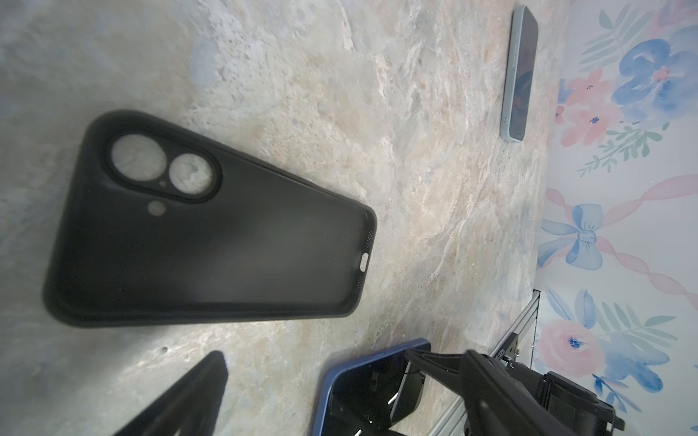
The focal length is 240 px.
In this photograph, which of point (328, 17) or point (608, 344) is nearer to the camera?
point (328, 17)

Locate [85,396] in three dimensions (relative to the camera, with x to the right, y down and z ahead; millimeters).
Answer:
(-99, 63, 94)

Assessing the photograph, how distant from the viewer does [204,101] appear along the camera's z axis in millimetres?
107

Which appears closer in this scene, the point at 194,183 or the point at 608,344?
the point at 194,183

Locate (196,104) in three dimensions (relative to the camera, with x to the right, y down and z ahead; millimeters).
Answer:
(-63, -48, 105)

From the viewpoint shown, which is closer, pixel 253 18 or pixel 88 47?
pixel 88 47

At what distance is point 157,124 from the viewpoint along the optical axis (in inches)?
3.70

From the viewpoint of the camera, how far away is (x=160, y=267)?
0.10m

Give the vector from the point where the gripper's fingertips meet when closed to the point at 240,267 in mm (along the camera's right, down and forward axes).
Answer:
(-51, -30, 31)

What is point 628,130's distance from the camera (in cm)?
49.2

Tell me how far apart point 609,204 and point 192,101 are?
76.8cm

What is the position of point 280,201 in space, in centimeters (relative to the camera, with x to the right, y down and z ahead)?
(-3.4, -1.1, 13.4)

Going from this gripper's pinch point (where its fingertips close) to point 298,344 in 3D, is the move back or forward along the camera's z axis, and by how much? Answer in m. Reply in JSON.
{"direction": "forward", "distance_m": 0.062}

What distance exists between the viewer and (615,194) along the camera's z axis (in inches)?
20.38

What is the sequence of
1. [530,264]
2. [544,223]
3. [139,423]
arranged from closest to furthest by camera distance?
[139,423]
[530,264]
[544,223]

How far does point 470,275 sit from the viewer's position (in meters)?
0.33

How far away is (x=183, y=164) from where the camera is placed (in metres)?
0.10

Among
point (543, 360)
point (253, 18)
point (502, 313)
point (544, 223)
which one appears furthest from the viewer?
point (543, 360)

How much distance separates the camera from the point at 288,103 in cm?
13.2

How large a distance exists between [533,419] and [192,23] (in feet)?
0.56

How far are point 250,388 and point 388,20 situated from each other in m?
0.24

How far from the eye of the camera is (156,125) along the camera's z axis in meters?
0.09

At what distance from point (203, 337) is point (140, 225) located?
0.188ft

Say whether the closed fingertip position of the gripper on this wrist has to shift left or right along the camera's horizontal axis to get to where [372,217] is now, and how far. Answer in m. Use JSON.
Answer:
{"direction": "right", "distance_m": 0.022}

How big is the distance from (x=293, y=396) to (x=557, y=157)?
0.73 meters

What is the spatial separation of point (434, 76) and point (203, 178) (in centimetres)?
20.7

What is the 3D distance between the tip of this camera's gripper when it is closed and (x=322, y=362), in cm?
8.8
